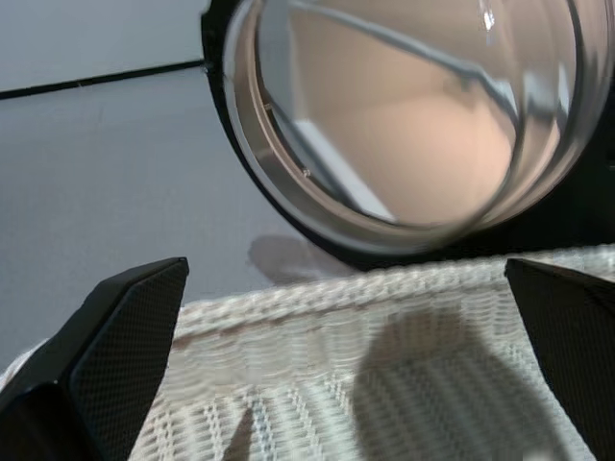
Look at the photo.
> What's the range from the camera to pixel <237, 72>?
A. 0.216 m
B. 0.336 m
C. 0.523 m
B
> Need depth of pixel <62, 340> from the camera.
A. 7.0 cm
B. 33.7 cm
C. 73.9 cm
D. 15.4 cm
A
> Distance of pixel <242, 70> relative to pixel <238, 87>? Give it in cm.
1.6 cm
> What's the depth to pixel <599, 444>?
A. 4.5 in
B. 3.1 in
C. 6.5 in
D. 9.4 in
B
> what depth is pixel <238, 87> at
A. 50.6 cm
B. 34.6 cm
B
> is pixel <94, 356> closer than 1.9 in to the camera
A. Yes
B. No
B
